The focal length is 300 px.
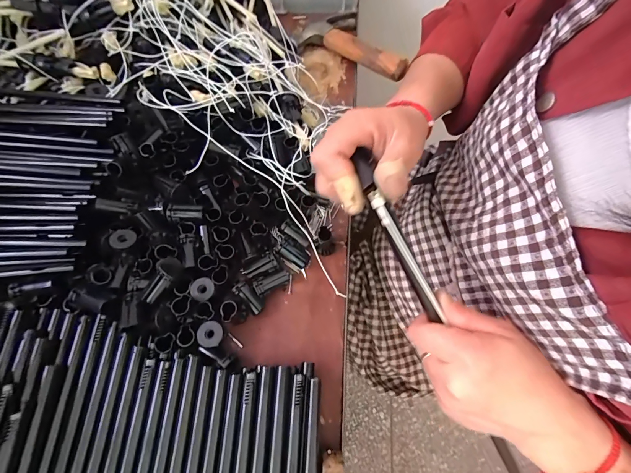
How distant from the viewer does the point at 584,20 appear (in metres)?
0.176

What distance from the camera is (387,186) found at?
0.175m

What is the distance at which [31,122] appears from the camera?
32.1cm

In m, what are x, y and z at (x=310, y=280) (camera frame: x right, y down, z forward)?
(-0.005, 0.047, 0.321)

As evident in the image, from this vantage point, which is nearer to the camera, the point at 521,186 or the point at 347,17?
the point at 521,186

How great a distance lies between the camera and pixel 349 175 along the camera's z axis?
0.626 feet

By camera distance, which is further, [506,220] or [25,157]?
[25,157]

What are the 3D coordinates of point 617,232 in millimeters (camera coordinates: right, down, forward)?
(163, -2, 164)

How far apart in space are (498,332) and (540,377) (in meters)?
0.035

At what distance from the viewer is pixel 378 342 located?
368 mm

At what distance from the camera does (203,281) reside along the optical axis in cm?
28.6

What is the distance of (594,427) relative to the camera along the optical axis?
193mm

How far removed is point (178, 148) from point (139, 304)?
0.175 meters

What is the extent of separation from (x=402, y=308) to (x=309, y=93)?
31.7 cm

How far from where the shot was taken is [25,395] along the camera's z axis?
0.236 m

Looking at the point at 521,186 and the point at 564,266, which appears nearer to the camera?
the point at 564,266

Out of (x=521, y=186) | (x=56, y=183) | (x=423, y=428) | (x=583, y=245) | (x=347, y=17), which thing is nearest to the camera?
(x=583, y=245)

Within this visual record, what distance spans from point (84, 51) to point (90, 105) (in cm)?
12.7

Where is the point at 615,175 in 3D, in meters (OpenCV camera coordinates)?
(0.165, -0.034, 0.167)

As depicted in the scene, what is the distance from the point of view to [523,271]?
0.199 metres

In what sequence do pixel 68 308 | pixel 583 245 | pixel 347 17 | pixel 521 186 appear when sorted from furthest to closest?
pixel 347 17 → pixel 68 308 → pixel 521 186 → pixel 583 245

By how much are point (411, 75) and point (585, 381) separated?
0.909 ft

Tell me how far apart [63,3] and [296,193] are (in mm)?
376
